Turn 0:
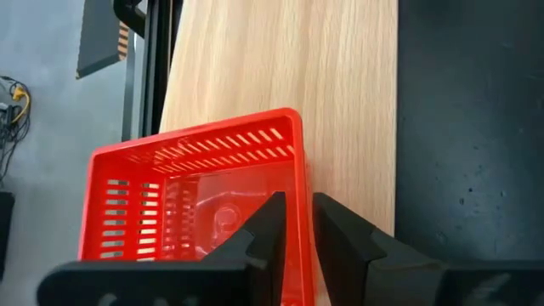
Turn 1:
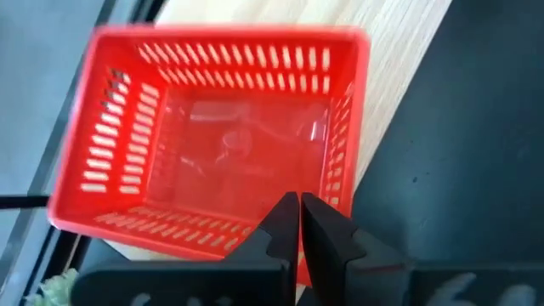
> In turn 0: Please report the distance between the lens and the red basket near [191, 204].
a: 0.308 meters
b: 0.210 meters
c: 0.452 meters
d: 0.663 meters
b: 0.210 meters
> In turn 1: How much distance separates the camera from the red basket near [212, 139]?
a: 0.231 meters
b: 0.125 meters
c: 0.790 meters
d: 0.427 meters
a: 0.231 meters
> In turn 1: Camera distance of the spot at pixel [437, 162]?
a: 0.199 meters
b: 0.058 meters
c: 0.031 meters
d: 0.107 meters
a: 0.199 meters
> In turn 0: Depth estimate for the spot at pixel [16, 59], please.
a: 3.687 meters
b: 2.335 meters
b: 2.335 meters
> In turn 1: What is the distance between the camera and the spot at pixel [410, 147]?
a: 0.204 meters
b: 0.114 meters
a: 0.204 meters
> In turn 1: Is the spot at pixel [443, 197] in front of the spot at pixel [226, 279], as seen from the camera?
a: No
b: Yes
a: No
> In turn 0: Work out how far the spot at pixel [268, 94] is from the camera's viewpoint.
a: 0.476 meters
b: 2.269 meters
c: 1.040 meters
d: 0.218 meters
d: 0.218 meters
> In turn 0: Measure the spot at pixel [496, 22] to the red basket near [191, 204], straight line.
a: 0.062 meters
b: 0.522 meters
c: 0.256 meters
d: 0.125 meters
c: 0.256 meters
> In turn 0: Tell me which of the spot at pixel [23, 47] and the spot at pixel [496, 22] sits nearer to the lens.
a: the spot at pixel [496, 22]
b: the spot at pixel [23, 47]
a: the spot at pixel [496, 22]
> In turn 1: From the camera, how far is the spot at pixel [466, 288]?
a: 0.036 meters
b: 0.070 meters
a: 0.036 meters
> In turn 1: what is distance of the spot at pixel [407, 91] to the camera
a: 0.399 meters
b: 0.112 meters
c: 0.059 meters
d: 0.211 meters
d: 0.211 meters
